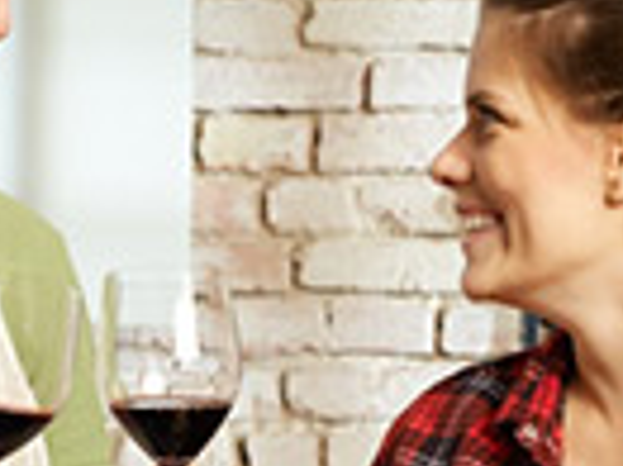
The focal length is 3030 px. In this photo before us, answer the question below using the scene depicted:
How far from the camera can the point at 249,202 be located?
367 cm

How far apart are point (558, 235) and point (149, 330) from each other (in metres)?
0.29

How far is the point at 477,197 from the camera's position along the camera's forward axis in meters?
1.96

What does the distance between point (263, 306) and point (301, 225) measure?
0.35 feet

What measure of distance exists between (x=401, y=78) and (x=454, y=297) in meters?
0.27

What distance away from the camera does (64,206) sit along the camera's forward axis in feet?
12.0

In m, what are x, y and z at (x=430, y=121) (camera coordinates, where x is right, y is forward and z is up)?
(0.14, 3.62, 0.13)

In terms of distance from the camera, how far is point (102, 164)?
3.65 m

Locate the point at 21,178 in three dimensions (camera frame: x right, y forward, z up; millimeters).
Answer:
(-349, 3648, 66)

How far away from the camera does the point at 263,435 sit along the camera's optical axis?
366cm

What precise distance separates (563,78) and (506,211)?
0.30 ft

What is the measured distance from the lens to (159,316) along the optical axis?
183cm

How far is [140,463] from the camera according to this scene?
3716mm

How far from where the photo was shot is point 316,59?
3.65m

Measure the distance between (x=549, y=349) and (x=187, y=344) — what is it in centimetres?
31

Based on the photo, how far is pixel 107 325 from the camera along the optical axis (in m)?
1.85

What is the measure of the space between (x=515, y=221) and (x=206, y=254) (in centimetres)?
175

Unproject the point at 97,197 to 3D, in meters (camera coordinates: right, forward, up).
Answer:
(-0.26, 3.65, 0.04)

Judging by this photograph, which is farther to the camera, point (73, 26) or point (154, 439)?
point (73, 26)
